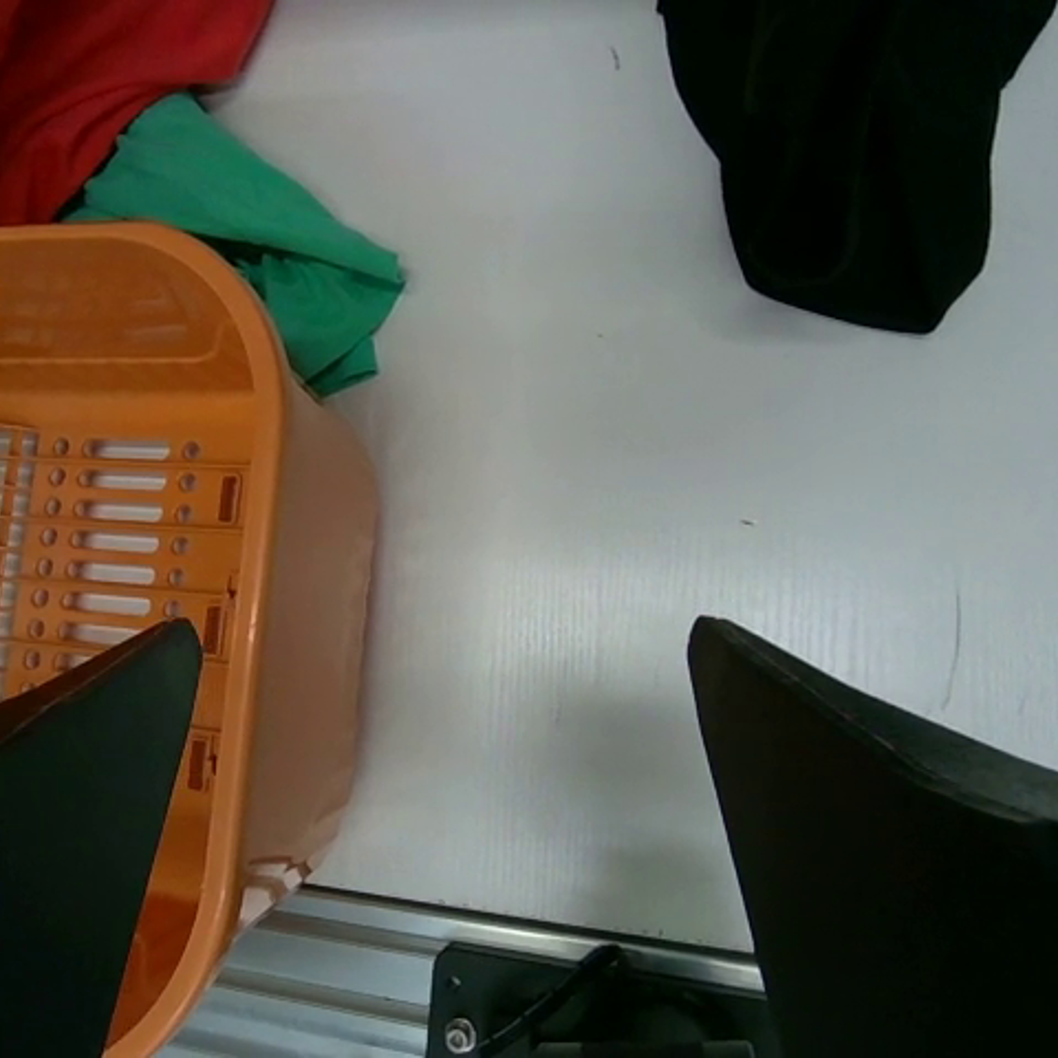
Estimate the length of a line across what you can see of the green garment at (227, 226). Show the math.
Physical size ≈ 15.8 cm
Edge pixels: (117, 150), (375, 327)
Size in pixels = sqrt((375 - 117)^2 + (327 - 150)^2) = 313 px
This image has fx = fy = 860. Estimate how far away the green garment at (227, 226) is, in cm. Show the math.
Distance = focal length * physical size / size in pixels = 860 * 15.8 / 313 = 43.4 cm
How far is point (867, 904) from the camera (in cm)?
8.9
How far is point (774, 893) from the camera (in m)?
0.11
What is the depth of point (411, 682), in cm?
41.0
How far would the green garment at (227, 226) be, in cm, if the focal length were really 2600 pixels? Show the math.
Distance = focal length * physical size / size in pixels = 2600 * 15.8 / 313 = 131.2 cm
